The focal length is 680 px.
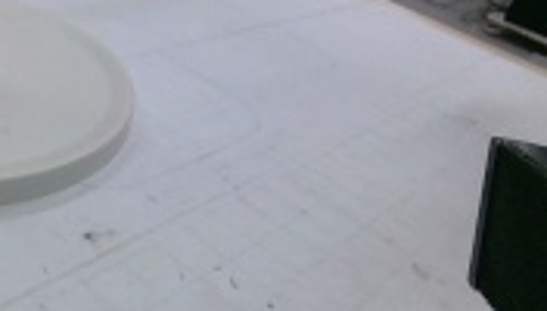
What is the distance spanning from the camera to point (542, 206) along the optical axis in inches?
3.79

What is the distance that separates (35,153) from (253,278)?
10.4cm

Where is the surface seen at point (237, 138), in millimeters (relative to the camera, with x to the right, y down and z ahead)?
(-21, -9, 366)

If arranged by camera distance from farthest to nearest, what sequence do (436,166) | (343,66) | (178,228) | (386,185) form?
1. (343,66)
2. (436,166)
3. (386,185)
4. (178,228)

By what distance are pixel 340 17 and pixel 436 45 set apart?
0.088 metres

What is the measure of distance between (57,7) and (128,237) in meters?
0.242

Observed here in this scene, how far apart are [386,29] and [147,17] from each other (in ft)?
0.789

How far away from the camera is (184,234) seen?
0.280 m

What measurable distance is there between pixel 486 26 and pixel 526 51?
253mm

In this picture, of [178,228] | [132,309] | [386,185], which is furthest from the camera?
[386,185]

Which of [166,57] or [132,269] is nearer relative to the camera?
[132,269]

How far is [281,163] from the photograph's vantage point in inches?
14.05

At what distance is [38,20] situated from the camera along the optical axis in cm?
38.8

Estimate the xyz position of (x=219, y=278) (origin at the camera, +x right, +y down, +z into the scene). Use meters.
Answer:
(-0.022, 0.048, 0.263)

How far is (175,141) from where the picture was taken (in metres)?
0.342

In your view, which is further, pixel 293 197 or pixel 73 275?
pixel 293 197

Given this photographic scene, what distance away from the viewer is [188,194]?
1.002ft

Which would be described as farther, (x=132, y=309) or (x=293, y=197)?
(x=293, y=197)

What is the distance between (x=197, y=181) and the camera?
31.6 centimetres

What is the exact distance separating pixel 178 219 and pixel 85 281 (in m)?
0.059

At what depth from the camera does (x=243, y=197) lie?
12.56 inches

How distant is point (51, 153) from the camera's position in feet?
0.912

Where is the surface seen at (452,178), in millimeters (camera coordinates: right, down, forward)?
(98, 13, 403)
